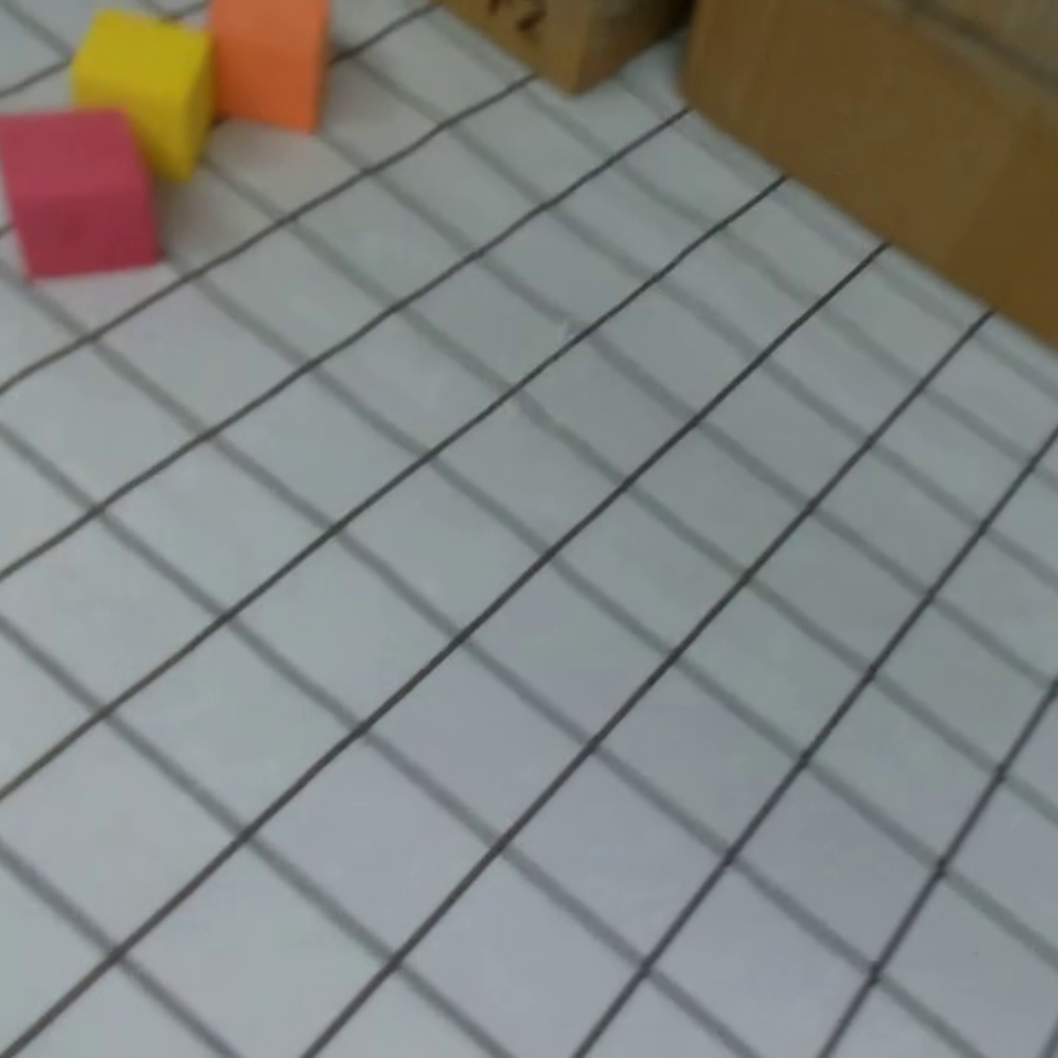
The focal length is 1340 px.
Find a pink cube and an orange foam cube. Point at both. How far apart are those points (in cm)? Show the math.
Pink cube: pixel (69, 164), depth ≈ 38.5 cm
Orange foam cube: pixel (270, 40), depth ≈ 43.9 cm
Gap across the image ≈ 6.9 cm
Depth gap = 43.9 − 38.5 = 5.4 cm
Straight-line distance = √(gap across the image² + depth gap²) = √(6.9² + 5.4²) = 8.8 cm
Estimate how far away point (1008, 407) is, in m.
0.488
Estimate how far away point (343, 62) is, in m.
0.488
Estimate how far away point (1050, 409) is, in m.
0.494
